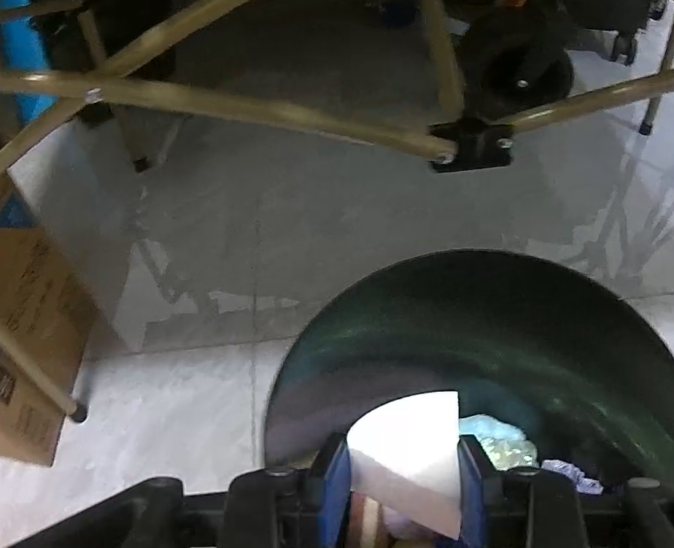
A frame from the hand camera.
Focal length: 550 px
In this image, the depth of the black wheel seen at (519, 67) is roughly 73.1 centimetres.
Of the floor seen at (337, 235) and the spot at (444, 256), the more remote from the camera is the floor seen at (337, 235).
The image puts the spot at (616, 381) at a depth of 29.5 centimetres.
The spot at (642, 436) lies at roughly 27.4 centimetres from the camera.
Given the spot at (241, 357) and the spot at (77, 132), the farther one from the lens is the spot at (77, 132).
